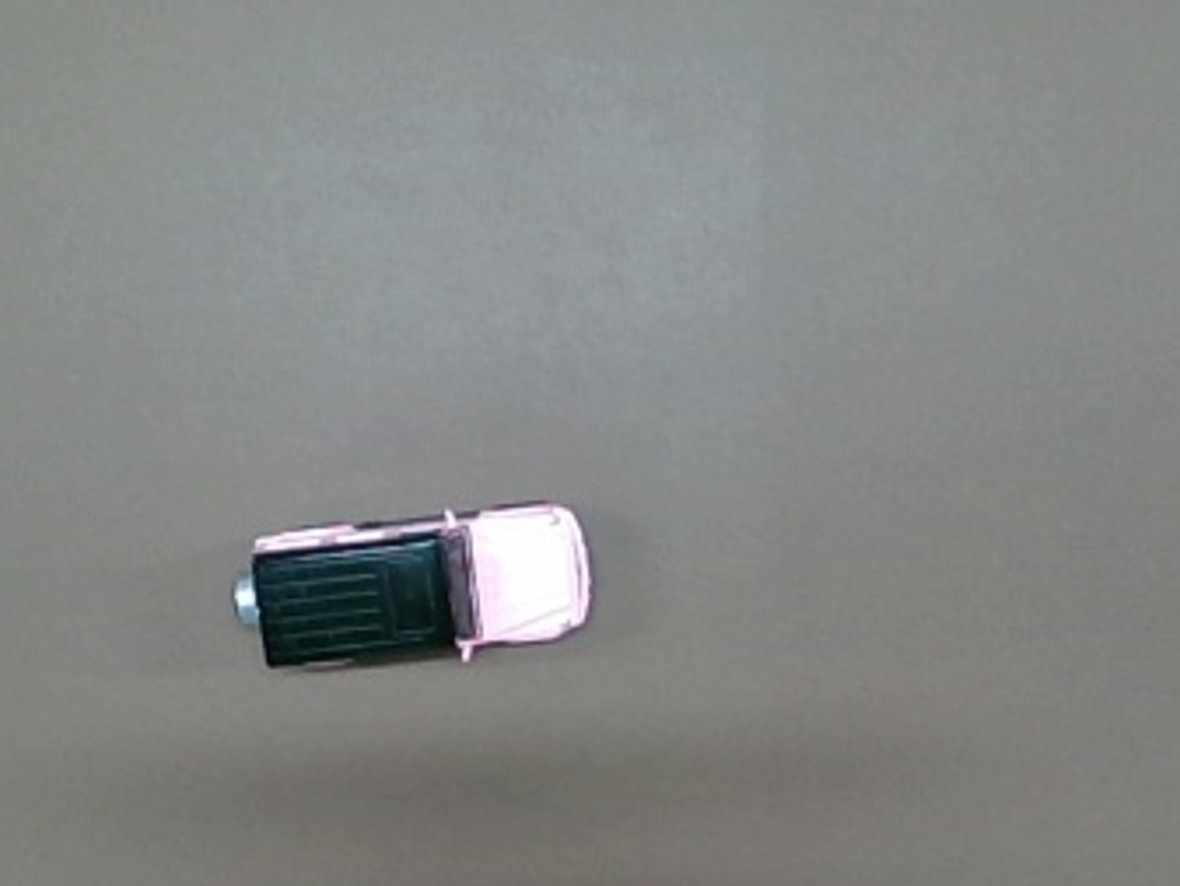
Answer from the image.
The true length of the toy car, not its pixel size, is 131 mm.
